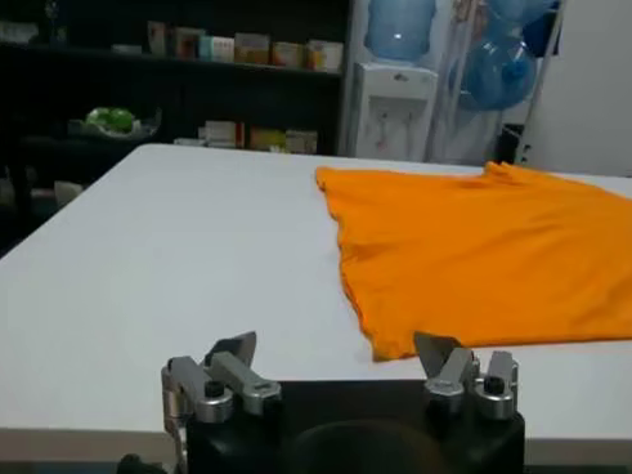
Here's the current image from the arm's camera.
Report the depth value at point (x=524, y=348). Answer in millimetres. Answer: 347 mm, roughly.
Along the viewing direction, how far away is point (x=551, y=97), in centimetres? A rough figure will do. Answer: Approximately 205 cm.
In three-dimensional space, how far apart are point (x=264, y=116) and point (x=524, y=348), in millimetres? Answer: Estimated: 1857 mm.
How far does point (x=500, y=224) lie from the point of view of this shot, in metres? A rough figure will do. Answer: Its depth is about 0.56 m.
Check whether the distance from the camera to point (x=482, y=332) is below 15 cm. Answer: no
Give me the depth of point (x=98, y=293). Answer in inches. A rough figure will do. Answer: Around 15 in.
